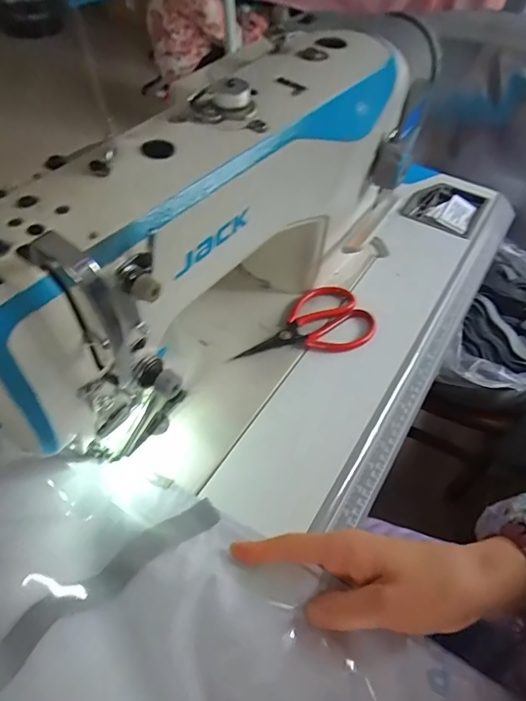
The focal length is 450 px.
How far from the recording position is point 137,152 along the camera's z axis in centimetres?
26.5

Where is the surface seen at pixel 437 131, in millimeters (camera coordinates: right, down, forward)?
(371, -467, 949)

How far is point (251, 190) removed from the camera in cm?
35.4

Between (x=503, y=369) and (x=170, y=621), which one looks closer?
(x=170, y=621)

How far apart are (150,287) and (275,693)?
0.874 feet

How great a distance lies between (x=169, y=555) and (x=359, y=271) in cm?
40.8

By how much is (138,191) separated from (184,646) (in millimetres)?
286

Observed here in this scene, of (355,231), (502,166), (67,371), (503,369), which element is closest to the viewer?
(67,371)

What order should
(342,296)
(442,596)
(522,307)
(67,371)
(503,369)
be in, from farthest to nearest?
1. (522,307)
2. (503,369)
3. (342,296)
4. (442,596)
5. (67,371)

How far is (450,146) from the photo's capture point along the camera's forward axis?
998mm

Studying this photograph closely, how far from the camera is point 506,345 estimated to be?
2.466 ft

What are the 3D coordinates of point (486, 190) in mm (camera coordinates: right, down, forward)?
(335, -240, 670)

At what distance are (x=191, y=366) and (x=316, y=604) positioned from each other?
0.777ft

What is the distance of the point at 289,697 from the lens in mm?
285

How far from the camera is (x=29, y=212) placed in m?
0.229

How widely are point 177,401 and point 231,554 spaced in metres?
0.152

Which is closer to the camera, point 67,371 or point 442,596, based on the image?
point 67,371

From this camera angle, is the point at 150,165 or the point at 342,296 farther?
the point at 342,296

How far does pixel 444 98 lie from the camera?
81.4 centimetres

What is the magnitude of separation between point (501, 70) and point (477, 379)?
1.807 ft

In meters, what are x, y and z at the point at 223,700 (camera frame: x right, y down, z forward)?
(-0.025, 0.221, 0.281)

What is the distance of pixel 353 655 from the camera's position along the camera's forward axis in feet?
0.971

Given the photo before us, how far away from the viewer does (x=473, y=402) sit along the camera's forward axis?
81.3 centimetres
